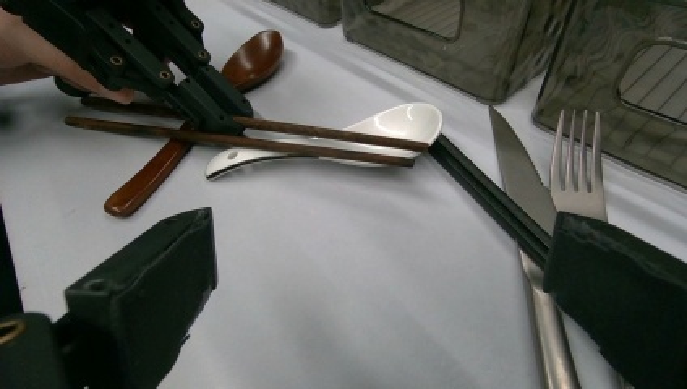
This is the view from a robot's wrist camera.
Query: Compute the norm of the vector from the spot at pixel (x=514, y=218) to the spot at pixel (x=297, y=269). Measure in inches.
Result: The distance is about 4.0 in.
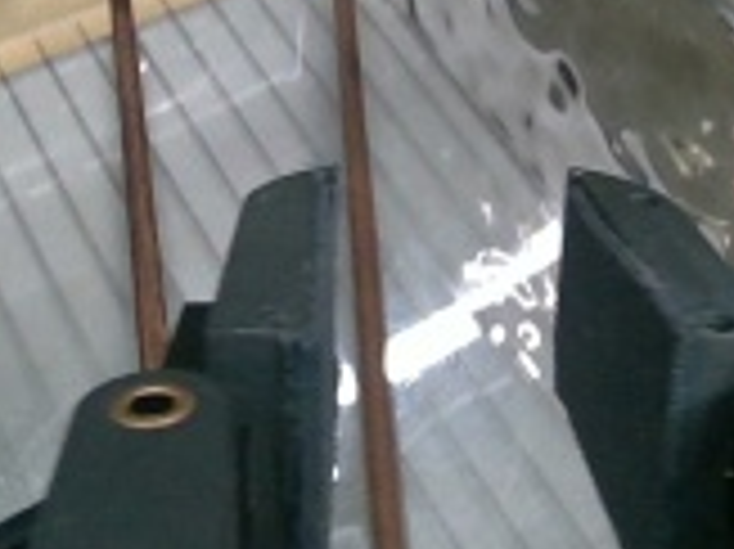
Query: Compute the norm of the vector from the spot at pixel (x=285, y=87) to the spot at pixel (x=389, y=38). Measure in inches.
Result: The distance is about 1.1 in.
